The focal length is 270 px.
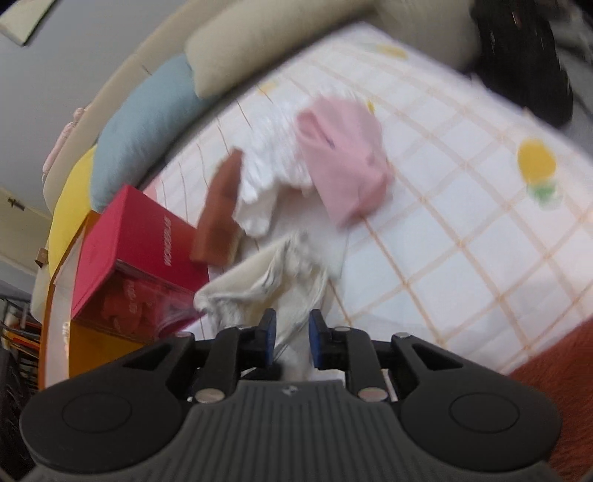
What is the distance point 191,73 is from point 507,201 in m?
0.65

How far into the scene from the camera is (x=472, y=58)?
0.51 metres

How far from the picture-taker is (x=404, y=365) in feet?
0.24

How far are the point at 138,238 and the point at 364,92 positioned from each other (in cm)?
30.4

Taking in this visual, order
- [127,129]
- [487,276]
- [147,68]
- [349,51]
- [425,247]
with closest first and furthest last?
[487,276], [425,247], [349,51], [127,129], [147,68]

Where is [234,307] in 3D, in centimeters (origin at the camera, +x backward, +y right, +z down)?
(-17.5, -3.8, 3.7)

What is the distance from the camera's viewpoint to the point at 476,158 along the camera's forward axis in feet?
0.62

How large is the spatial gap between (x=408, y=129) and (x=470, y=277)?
0.16 metres

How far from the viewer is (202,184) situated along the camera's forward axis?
15.70 inches

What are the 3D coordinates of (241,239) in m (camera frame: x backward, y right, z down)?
(-0.281, -0.052, -0.011)

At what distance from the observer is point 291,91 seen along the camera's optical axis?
15.10 inches

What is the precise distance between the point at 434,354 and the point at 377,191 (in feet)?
0.51

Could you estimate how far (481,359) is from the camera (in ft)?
0.45

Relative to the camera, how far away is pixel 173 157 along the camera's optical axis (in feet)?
1.90

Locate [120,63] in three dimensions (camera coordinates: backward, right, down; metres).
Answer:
(-0.943, -0.852, -0.921)

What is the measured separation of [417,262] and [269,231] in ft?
0.48

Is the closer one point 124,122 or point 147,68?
point 124,122

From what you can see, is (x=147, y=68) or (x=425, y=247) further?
(x=147, y=68)

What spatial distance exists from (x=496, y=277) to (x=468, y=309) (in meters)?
0.03

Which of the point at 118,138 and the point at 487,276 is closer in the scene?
the point at 487,276

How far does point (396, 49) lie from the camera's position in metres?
0.35

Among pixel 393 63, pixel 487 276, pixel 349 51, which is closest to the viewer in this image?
pixel 487 276

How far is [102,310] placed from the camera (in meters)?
0.23
